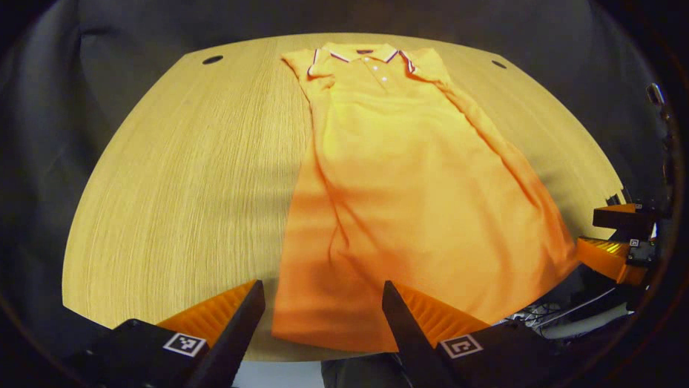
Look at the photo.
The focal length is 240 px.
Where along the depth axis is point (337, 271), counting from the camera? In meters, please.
About 0.180 m

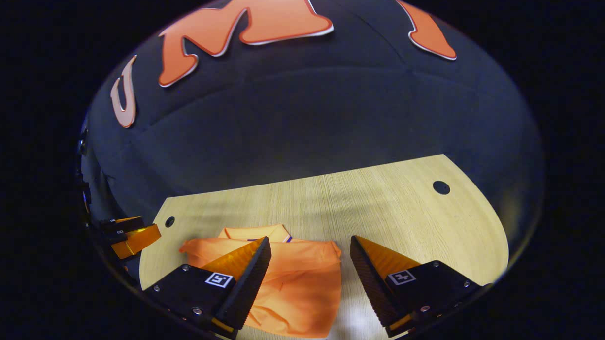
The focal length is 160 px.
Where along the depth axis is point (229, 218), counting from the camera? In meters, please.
About 0.348 m

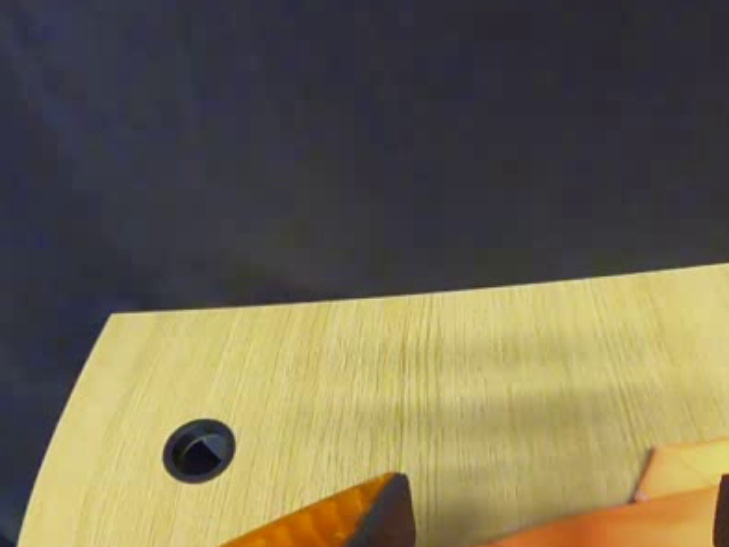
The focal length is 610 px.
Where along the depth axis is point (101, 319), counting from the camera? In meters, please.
About 0.499 m

